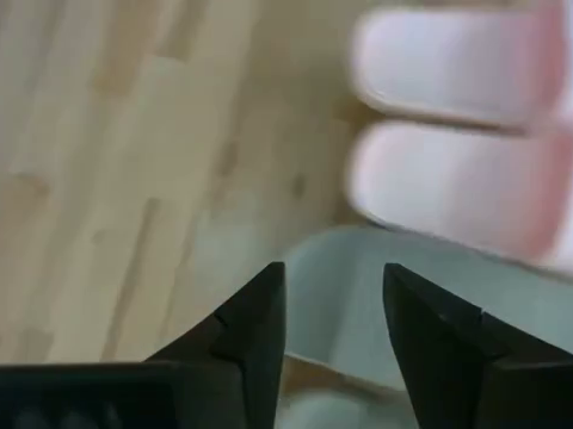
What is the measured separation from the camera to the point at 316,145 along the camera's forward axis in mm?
348

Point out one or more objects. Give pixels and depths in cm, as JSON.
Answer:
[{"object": "grey slide", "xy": [512, 296], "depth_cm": 28.5}]

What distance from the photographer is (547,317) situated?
278 mm

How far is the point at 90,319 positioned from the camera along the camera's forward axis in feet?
1.121

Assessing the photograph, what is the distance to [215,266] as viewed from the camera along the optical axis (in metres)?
0.341

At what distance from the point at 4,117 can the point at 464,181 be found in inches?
15.70

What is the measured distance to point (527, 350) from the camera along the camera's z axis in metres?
0.059

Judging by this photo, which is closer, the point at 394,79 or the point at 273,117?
the point at 394,79

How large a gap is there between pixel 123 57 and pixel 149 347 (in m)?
0.262

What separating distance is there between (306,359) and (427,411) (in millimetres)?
195

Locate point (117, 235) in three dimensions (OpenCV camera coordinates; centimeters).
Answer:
(-14.7, 1.8, 34.8)

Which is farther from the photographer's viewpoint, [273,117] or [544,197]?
[273,117]

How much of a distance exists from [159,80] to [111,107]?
5.0 cm

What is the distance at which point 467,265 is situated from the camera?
0.289m

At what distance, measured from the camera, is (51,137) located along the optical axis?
0.360 metres

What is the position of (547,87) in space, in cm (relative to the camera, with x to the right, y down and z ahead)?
(18.2, -8.9, 26.0)

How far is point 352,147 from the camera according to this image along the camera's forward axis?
0.346 m
